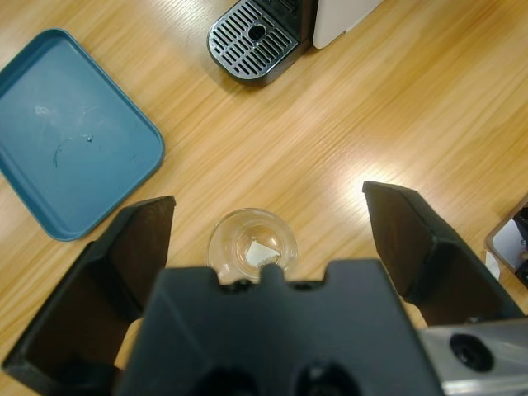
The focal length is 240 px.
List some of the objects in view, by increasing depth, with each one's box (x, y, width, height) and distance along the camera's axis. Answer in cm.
- black coffee machine: [208, 0, 110, 86], 25.7 cm
- clear glass cup: [208, 209, 90, 75], 26.7 cm
- blue tray: [0, 29, 164, 212], 28.3 cm

